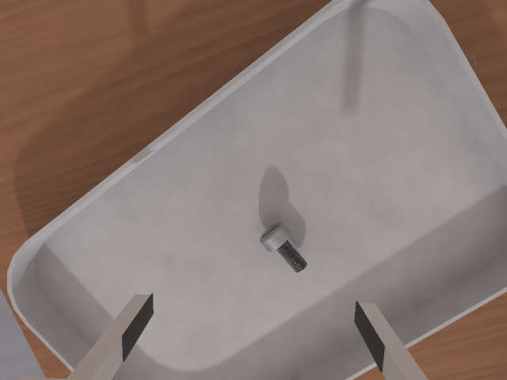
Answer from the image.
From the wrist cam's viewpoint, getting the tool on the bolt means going up.
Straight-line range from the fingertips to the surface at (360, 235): 3.5 inches.
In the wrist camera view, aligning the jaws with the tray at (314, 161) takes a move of 1.5 inches to the right and 3.0 inches up.
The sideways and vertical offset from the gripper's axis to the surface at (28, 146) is 5.8 inches to the left and 3.4 inches up.
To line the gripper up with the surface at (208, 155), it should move 1.2 inches to the left and 3.1 inches up.
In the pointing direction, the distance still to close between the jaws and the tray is 1.7 inches.
